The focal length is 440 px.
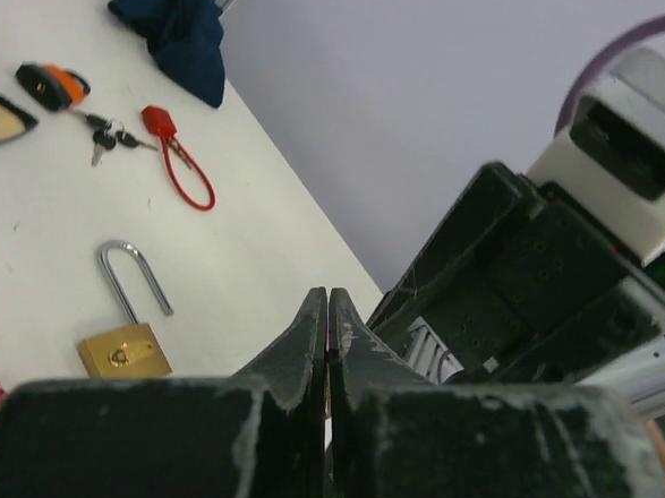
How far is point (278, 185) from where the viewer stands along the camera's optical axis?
70.8 cm

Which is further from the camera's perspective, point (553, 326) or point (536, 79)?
point (536, 79)

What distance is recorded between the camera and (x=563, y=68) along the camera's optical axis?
651 millimetres

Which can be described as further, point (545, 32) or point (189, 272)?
point (545, 32)

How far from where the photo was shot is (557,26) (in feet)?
2.101

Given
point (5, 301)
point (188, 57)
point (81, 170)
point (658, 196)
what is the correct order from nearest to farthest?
point (658, 196), point (5, 301), point (81, 170), point (188, 57)

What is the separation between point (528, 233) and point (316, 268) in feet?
1.561

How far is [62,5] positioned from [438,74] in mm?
538

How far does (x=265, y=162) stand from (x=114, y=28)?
27.6cm

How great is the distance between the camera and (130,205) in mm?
428

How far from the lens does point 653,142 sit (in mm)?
141

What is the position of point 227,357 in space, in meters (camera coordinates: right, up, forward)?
(-0.098, -0.101, 0.415)

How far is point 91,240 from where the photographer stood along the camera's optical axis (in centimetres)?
37.0

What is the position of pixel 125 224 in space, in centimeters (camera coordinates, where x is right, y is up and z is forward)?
(-19.2, 2.3, 40.9)

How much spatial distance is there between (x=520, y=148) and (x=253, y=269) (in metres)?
0.470

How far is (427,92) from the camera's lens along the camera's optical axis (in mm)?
730

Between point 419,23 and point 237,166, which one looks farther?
point 419,23

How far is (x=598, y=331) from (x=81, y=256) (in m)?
0.357

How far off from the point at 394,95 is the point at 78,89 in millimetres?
491

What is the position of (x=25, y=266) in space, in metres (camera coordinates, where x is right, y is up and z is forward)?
(-0.219, -0.012, 0.314)

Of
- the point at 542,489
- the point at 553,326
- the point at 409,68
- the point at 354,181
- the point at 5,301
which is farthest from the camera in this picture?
the point at 354,181

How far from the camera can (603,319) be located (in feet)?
0.526

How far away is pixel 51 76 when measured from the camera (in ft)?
1.332
